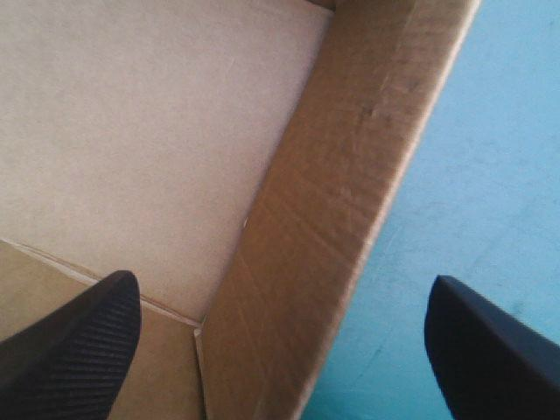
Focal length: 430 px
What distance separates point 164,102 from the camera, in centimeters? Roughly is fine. Point 164,102 is at a depth of 22 centimeters.
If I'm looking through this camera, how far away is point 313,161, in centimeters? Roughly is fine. The estimated depth of point 313,161 from the camera is 17 centimeters.
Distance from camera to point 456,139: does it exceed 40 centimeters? nope
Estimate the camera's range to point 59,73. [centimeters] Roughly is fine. Point 59,73 appears at a camera distance of 22 centimeters.
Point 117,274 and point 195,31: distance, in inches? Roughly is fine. Between point 117,274 and point 195,31, the distance is 6 inches.
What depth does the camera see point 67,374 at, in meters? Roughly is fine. Point 67,374 has a depth from the camera of 0.08 meters.
